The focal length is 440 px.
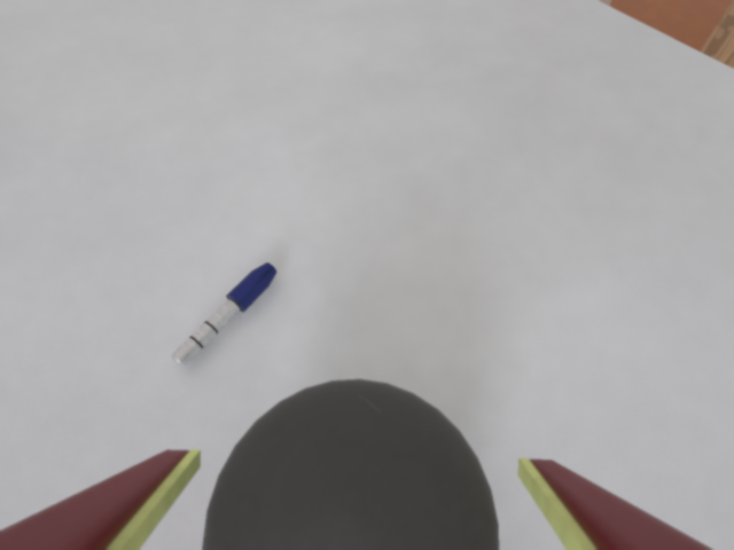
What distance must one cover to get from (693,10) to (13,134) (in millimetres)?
2598

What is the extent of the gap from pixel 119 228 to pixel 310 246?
3.49 inches

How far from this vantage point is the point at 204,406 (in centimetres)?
15.4

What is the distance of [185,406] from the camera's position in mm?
154

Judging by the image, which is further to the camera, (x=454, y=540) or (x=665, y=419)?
(x=665, y=419)

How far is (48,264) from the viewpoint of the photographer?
0.622 feet

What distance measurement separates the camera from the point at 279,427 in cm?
9.1

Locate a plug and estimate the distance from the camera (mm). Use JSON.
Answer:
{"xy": [227, 311], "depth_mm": 167}

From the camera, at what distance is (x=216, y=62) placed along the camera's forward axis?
0.930 feet

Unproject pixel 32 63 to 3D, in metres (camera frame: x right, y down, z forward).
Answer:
(-0.215, -0.136, 0.282)

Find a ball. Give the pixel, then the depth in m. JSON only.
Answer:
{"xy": [352, 477], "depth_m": 0.079}

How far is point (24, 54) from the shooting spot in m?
0.289

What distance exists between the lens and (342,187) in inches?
8.55

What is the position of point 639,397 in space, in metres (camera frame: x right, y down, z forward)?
(0.097, 0.043, 0.156)

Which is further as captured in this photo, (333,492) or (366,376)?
(366,376)

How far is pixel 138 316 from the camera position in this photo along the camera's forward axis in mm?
175

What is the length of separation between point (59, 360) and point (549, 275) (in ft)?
0.644

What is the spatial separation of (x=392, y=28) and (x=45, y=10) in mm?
257
